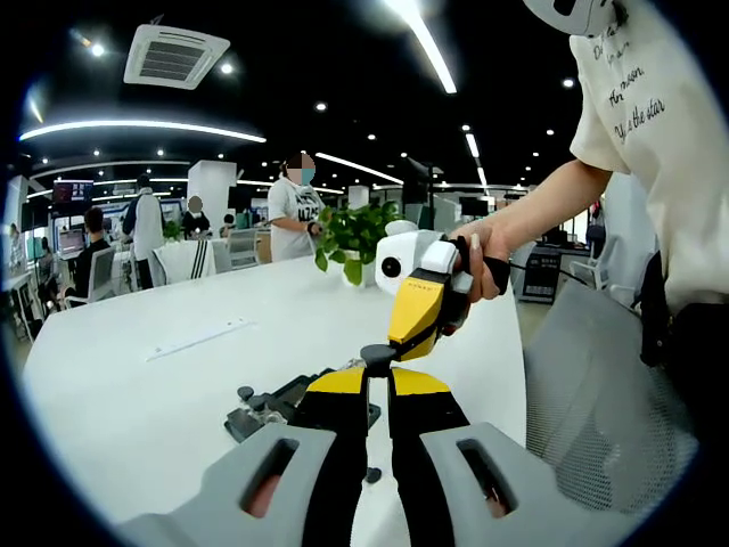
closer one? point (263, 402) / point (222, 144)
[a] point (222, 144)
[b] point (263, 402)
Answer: b
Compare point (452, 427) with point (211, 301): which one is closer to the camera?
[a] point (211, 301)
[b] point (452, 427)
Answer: b
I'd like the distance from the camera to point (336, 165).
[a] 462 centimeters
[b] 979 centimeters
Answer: a
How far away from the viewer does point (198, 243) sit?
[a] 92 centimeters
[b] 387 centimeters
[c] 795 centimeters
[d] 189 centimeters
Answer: a
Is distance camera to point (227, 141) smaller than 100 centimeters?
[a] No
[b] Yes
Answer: a
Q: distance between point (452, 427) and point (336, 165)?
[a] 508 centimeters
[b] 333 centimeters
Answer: a
